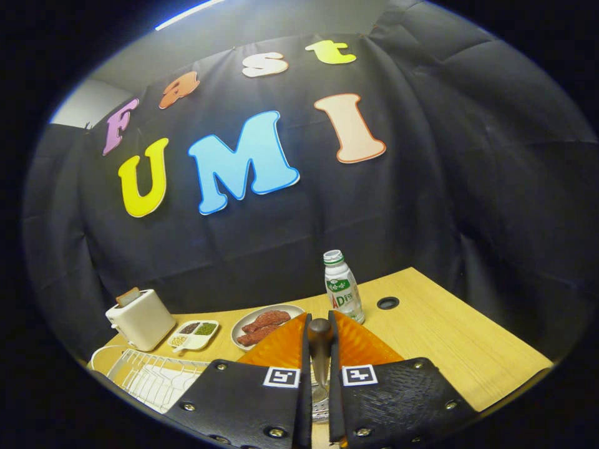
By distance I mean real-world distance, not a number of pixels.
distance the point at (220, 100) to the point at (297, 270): 77 cm
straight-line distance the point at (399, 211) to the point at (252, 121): 59 cm
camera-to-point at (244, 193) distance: 61 cm
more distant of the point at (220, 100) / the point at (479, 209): The point at (220, 100)
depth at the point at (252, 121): 60 cm
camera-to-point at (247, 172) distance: 61 cm
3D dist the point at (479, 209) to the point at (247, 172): 74 cm
